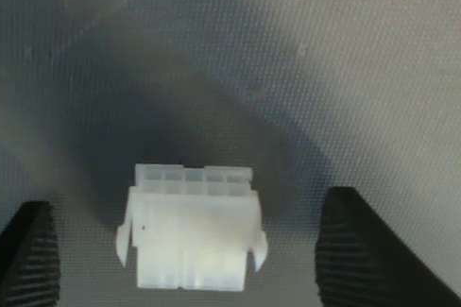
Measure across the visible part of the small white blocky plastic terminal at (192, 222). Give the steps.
Actual size ≈ 2.3 cm
Opposite edges: (190, 288), (194, 169)
Size in the image = √((194 - 190)² + (288 - 169)²) = 119 px
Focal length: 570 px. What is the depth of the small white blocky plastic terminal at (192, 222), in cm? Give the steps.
Distance from the camera = focal length × actual size / size in the image = 570 × 2.3 / 119 = 11.0 cm
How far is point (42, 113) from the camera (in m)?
0.108
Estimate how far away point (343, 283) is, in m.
0.114
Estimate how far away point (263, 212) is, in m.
0.121
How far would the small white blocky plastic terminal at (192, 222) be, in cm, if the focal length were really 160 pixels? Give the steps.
Distance from the camera = focal length × actual size / size in the image = 160 × 2.3 / 119 = 3.1 cm
